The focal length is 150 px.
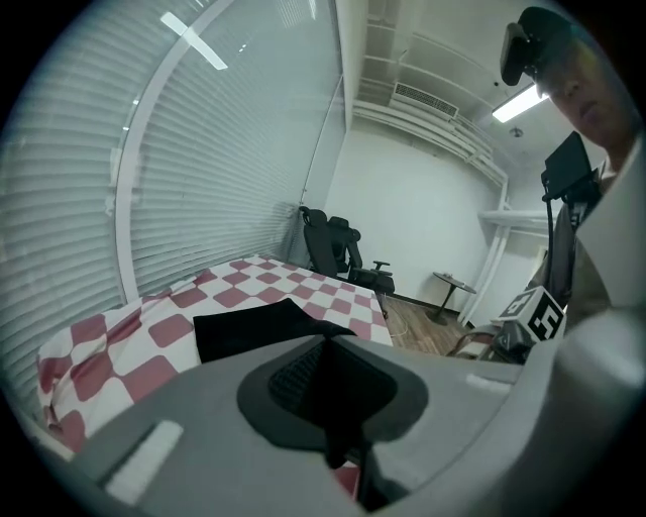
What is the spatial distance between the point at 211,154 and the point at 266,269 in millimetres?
441

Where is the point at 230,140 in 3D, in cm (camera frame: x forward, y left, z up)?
(35.6, 29.1, 37.2)

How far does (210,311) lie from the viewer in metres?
0.290

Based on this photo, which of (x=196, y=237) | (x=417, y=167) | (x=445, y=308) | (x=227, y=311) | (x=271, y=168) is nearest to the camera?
(x=227, y=311)

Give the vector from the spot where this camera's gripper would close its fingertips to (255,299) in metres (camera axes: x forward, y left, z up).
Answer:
(0.283, 0.197, -0.054)

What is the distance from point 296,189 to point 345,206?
1435mm

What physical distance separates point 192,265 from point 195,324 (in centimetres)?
23.6

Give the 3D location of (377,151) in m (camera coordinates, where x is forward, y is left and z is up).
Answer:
(2.046, -0.831, 1.720)

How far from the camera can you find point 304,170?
3.294 ft

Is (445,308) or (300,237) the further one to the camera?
(445,308)

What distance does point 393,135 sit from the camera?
1957mm

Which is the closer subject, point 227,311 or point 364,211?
point 227,311

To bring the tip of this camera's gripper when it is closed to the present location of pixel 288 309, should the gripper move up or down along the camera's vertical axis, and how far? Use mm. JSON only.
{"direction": "down", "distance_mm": 74}

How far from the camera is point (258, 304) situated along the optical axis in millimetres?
378

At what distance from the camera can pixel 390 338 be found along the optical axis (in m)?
0.374

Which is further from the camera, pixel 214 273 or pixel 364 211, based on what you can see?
pixel 364 211

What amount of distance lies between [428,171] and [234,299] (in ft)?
9.830

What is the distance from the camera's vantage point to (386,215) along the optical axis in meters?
2.246

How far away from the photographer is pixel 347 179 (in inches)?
85.92

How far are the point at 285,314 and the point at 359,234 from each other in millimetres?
1819

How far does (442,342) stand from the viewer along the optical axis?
1.576 meters

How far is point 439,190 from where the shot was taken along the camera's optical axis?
6.720 feet

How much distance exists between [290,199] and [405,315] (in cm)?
221.7

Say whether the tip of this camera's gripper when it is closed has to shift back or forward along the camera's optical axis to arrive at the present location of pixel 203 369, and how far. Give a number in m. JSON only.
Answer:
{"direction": "back", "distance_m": 0.058}

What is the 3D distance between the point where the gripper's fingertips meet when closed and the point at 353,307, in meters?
0.406

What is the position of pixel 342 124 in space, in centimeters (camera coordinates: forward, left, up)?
(154.3, -23.0, 171.7)

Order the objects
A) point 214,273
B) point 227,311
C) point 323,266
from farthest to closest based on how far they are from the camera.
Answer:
point 323,266 → point 214,273 → point 227,311
